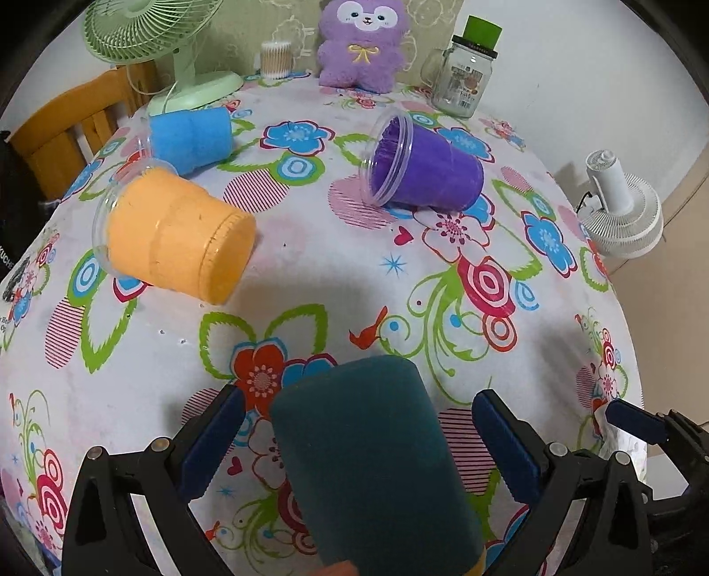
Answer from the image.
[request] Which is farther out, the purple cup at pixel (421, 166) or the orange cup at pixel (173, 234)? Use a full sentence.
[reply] Measured from the camera, the farther of the purple cup at pixel (421, 166) and the orange cup at pixel (173, 234) is the purple cup.
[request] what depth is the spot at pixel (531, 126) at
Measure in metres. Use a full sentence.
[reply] The spot at pixel (531, 126) lies at roughly 0.442 m from the camera.
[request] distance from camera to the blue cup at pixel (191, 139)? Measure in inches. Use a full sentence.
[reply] Seen from the camera, the blue cup at pixel (191, 139) lies at a depth of 6.1 in.
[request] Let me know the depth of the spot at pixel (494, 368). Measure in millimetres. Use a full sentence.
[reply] Along the camera's viewing axis, the spot at pixel (494, 368) is 157 mm out.
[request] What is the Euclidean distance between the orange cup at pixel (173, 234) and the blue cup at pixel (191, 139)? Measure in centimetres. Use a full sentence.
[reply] The distance separating the orange cup at pixel (173, 234) and the blue cup at pixel (191, 139) is roughly 12.0 cm.
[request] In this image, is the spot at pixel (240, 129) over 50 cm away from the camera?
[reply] No.
